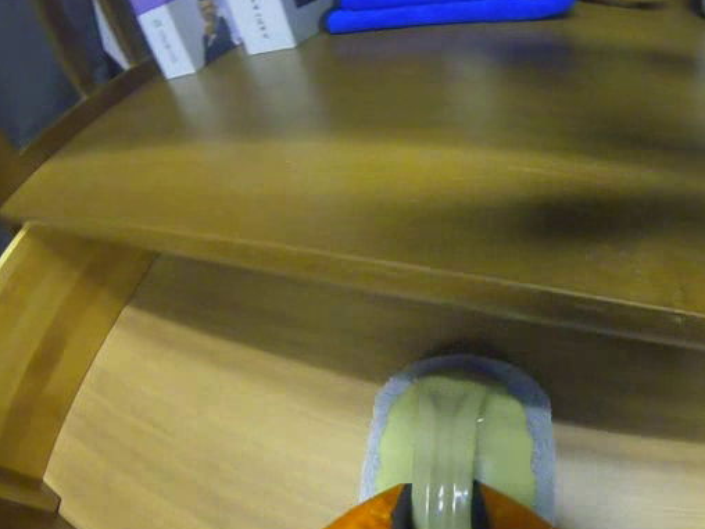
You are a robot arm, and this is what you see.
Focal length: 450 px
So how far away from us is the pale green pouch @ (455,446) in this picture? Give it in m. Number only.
0.122
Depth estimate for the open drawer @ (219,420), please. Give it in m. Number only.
0.209
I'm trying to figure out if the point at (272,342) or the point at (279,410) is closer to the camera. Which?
point at (279,410)
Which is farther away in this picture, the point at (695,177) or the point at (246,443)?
point at (246,443)
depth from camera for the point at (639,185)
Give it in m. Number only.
0.093
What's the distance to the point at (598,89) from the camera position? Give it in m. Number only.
0.131
